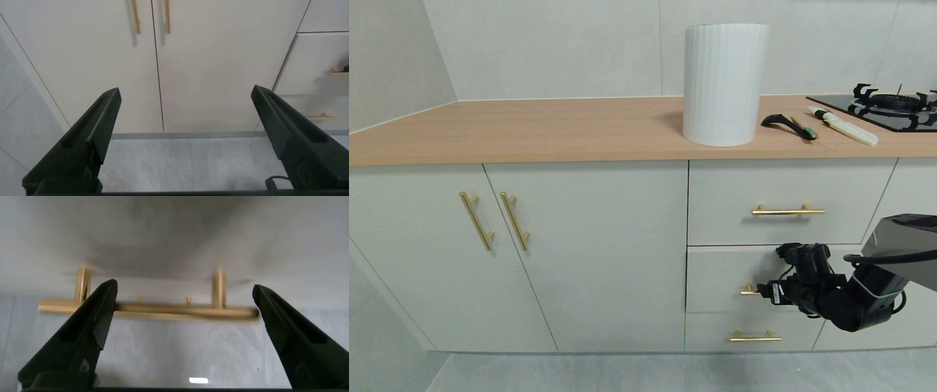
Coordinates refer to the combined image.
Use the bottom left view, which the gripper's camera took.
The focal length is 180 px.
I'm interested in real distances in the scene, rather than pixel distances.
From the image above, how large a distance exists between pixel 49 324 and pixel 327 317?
0.82 meters

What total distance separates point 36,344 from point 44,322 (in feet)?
0.23

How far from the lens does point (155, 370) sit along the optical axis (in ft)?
1.74

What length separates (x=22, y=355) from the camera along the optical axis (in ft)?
1.73

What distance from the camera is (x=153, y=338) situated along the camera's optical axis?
53.1cm

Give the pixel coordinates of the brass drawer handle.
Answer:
(147, 309)

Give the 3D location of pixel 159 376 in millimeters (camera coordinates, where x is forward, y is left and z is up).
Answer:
(529, 40, -251)

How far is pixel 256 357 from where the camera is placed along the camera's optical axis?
1.735 feet

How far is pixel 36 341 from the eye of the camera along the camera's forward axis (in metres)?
0.53

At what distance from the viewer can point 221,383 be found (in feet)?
1.72

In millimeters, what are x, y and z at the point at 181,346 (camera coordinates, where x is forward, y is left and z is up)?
(531, -27, -158)

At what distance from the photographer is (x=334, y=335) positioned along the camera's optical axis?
0.52m

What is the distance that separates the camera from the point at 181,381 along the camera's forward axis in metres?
0.53

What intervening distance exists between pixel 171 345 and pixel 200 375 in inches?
4.90

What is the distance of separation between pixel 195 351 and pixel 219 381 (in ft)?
0.38
